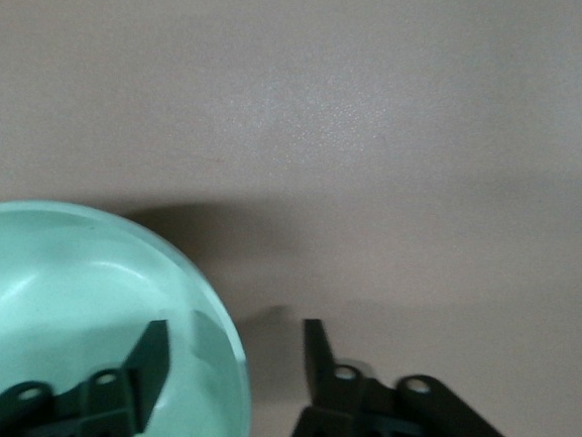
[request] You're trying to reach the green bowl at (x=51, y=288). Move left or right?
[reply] I'm going with left.
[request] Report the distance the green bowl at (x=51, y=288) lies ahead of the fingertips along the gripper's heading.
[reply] It's 0.9 centimetres.
